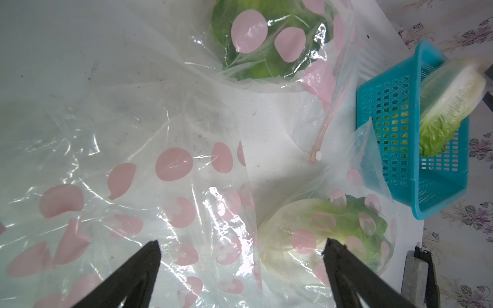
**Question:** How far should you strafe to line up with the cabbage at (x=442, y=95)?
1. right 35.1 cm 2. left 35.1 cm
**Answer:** 1. right 35.1 cm

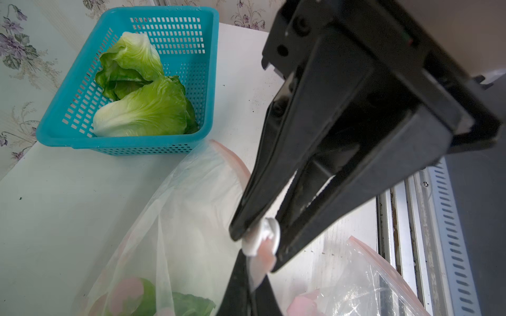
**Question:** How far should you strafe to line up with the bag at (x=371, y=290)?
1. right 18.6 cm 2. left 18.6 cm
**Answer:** 1. right 18.6 cm

